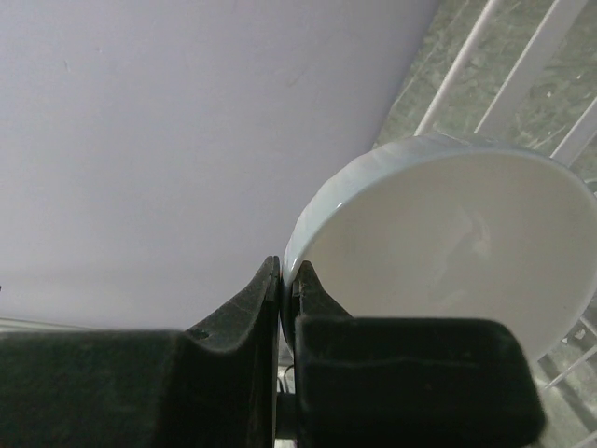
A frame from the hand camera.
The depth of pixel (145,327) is 810 millimetres.
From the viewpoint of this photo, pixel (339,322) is 34 millimetres away.
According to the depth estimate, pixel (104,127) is 550 millimetres from the camera.
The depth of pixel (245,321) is 83 millimetres.
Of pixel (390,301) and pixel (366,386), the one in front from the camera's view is pixel (366,386).
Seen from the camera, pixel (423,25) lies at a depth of 517 millimetres.
